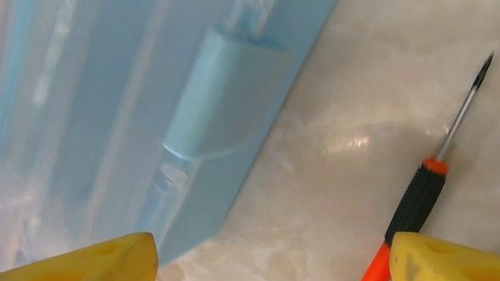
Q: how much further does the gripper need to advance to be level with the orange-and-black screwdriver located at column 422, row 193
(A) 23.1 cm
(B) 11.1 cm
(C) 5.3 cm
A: C
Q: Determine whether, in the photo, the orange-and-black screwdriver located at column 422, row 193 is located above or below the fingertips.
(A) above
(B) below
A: A
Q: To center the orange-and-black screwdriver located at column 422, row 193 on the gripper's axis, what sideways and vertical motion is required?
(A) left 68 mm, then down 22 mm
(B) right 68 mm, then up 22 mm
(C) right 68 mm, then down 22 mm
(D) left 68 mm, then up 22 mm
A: C
